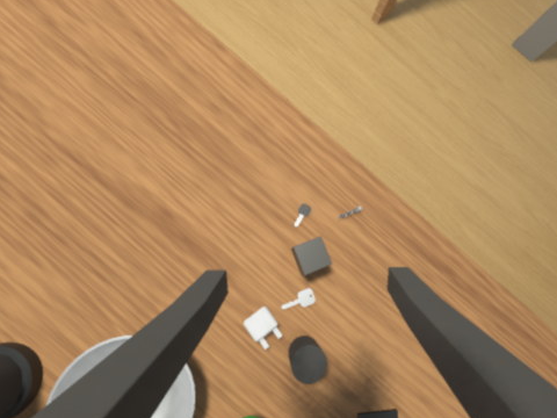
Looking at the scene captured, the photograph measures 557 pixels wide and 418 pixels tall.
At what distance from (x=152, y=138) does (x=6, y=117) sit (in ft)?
0.634

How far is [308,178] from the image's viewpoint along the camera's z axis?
44.0cm

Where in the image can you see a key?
[302, 298]

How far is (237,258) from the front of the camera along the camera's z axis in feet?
1.339

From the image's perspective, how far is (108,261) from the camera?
1.324ft

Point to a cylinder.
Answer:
(306, 360)

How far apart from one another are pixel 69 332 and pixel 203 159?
0.285 metres

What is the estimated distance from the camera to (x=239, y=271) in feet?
1.326

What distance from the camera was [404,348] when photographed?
0.383 metres

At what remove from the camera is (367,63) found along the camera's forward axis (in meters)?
1.309

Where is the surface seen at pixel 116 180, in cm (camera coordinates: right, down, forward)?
(-22.7, -4.0, 43.0)

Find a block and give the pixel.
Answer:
(311, 256)

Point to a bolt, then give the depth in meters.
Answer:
[349,213], 0.421 meters

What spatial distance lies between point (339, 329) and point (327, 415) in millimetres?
114

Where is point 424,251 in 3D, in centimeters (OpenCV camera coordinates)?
(24.3, 7.0, 41.7)

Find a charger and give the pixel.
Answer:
(261, 325)

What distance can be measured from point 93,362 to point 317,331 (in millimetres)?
279

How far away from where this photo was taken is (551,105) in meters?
1.304

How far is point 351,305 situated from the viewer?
1.298ft
